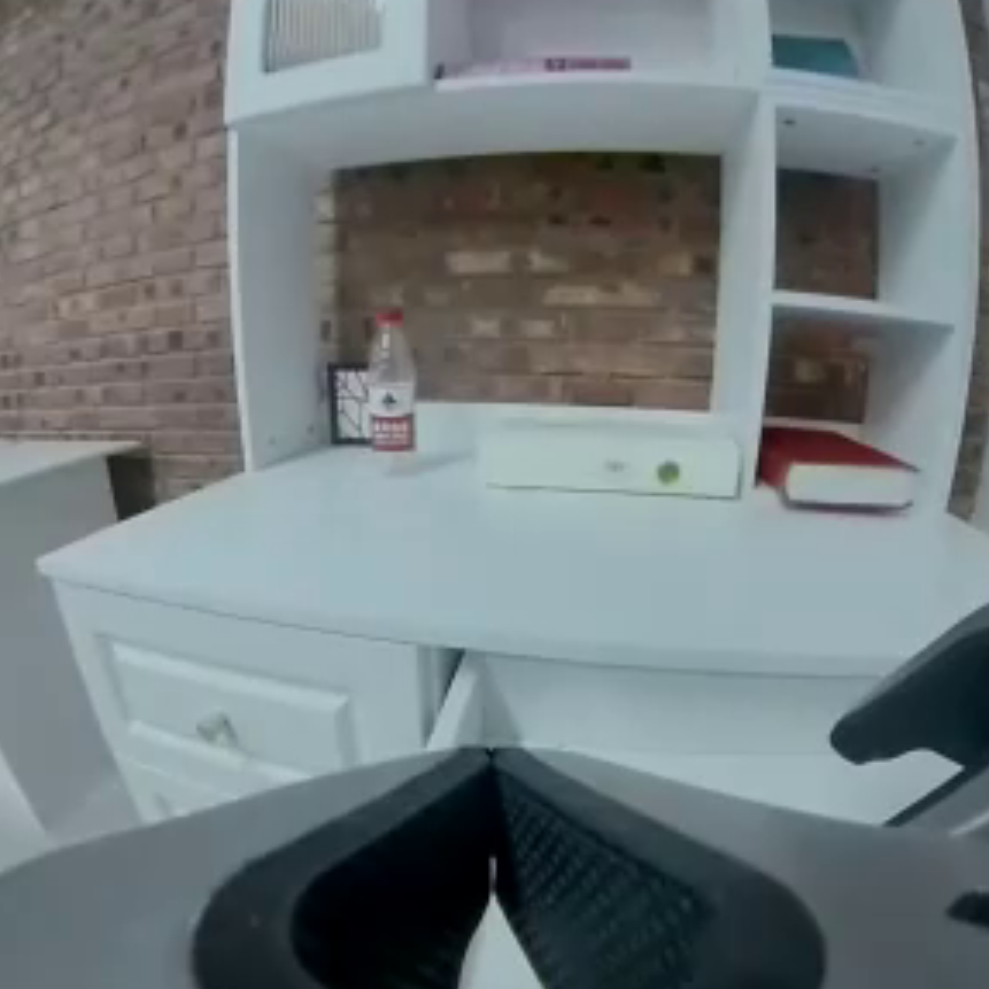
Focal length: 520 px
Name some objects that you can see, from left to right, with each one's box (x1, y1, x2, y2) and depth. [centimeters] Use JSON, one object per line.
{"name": "black picture frame", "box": [324, 362, 369, 445], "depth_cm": 90.8}
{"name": "plastic bottle", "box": [365, 310, 417, 451], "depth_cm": 68.0}
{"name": "white box", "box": [476, 420, 741, 500], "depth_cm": 62.9}
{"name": "red book", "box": [755, 424, 917, 510], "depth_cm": 54.8}
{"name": "teal book", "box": [772, 34, 858, 79], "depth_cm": 60.6}

